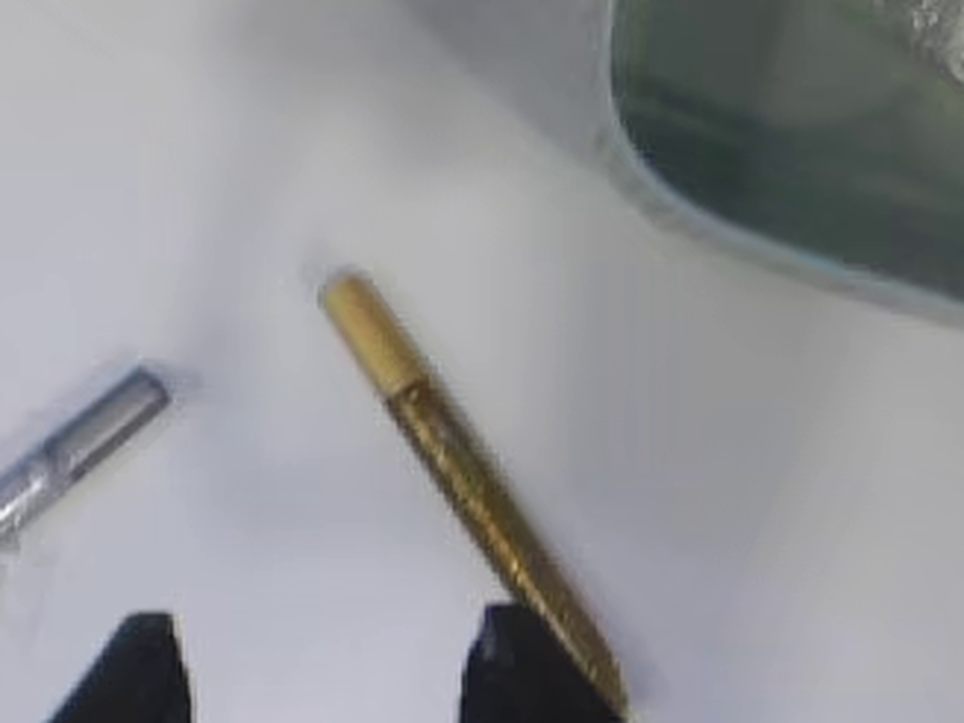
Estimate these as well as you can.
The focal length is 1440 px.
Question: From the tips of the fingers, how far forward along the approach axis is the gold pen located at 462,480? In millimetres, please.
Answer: about 212 mm

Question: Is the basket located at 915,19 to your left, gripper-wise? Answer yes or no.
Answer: no

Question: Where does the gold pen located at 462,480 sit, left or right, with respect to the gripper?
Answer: right

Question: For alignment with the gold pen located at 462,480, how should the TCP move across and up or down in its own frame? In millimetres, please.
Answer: right by 40 mm and down by 104 mm

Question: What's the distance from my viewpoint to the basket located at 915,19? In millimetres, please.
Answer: about 363 mm

